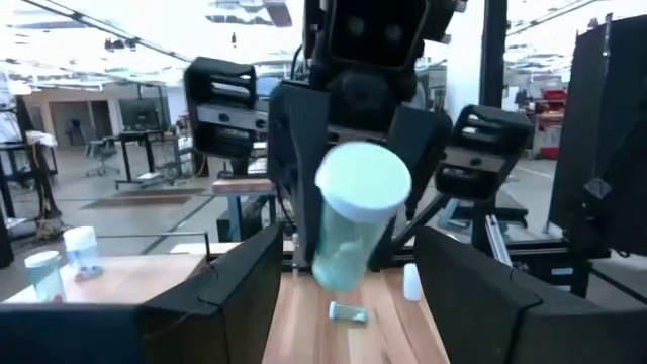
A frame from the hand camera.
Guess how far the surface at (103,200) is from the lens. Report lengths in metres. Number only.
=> 4.44
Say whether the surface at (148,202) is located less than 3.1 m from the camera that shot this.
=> No
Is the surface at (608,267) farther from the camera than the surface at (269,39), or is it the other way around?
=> surface at (269,39)
